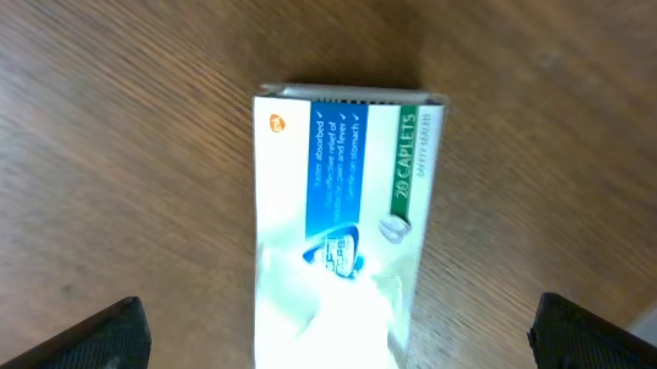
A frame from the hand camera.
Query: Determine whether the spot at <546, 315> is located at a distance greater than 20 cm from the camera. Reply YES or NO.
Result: NO
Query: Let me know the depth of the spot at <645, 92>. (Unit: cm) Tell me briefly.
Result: Depth: 13.1 cm.
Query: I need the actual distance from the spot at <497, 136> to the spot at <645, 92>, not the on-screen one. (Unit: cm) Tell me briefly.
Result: approx 5.4 cm
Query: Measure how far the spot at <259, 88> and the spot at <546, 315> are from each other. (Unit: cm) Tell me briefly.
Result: Close to 10.0 cm.
